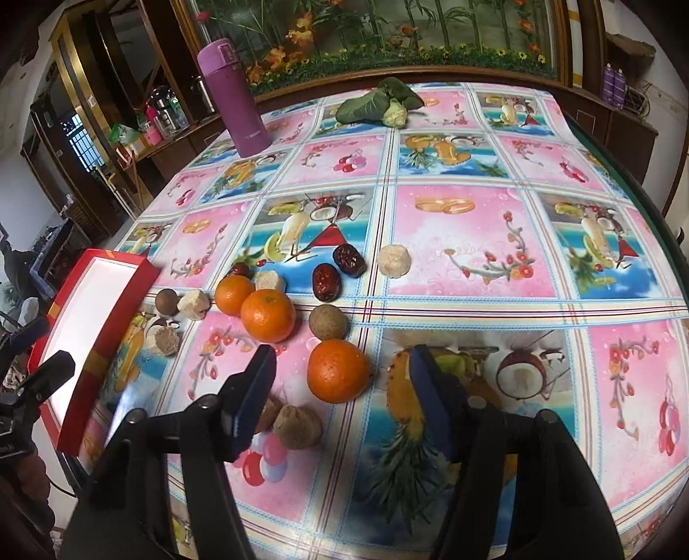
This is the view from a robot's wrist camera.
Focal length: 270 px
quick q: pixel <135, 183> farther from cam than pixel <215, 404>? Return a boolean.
True
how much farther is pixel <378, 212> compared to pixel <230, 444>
~6.3in.
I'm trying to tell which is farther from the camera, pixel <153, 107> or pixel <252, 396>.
Pixel <153, 107>.
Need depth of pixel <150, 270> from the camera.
~9.7in.
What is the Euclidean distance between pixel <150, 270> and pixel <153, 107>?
~74.0in.
